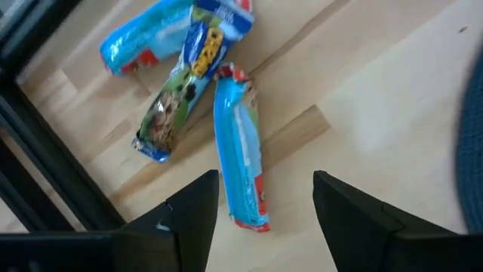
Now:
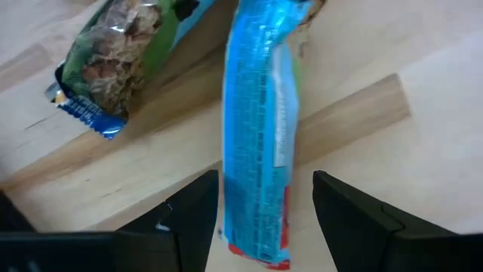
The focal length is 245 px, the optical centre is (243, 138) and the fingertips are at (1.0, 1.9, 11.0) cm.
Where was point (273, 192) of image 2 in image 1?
[247, 180]
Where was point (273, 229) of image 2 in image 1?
[253, 202]
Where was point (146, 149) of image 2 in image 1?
[181, 168]
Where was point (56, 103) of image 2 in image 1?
[137, 148]
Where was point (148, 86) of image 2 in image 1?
[178, 133]
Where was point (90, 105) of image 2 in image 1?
[151, 147]
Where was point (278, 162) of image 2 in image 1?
[246, 163]
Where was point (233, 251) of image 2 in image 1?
[236, 221]
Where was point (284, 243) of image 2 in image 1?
[262, 211]
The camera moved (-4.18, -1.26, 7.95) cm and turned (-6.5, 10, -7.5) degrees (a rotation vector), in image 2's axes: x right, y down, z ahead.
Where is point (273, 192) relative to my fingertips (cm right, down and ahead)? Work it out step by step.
In image 1: (247, 180)
Lens distortion: small
Corrected for the turn = (247, 180) rotated by (6.5, -10, 7.5) degrees = (200, 150)
Shift in x = 200 - 273 = -73 px
Pixels from centre = 200 - 243 = -43 px
Depth = (focal length * move right - pixels from centre * move ahead) / shift = (245 * (-4.18) - (-43) * 7.95) / (-73) = (-1024.1 - (-341.85)) / (-73) = -682.25 / (-73) = 9.3 cm
Right of the camera = (x - centre x) * depth / focal length = (273 - 243) * 9.3 / 245 = 1.1 cm
Down from the camera = (y - centre y) * depth / focal length = (192 - 138) * 9.3 / 245 = 2.0 cm
Offset = (right, down, depth) - fingertips = (1.1, 2.0, 9.3) - (1.0, 1.9, 11.0) = (0.1, 0.1, -1.7) cm
Between the fingers? yes
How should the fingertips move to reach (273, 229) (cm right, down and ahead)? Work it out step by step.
In image 1: (253, 202)
Lens distortion: small
Corrected for the turn = (253, 202) rotated by (6.5, -10, 7.5) degrees = (204, 172)
Shift in x = 204 - 273 = -69 px
Pixels from centre = 204 - 243 = -39 px
Depth = (focal length * move right - pixels from centre * move ahead) / shift = (245 * (-4.18) - (-39) * 7.95) / (-69) = (-1024.1 - (-310.05)) / (-69) = -714.05 / (-69) = 10.3 cm
Right of the camera = (x - centre x) * depth / focal length = (273 - 243) * 10.3 / 245 = 1.3 cm
Down from the camera = (y - centre y) * depth / focal length = (229 - 138) * 10.3 / 245 = 3.8 cm
Offset = (right, down, depth) - fingertips = (1.3, 3.8, 10.3) - (1.0, 1.9, 11.0) = (0.3, 1.9, -0.7) cm
Between the fingers? maybe
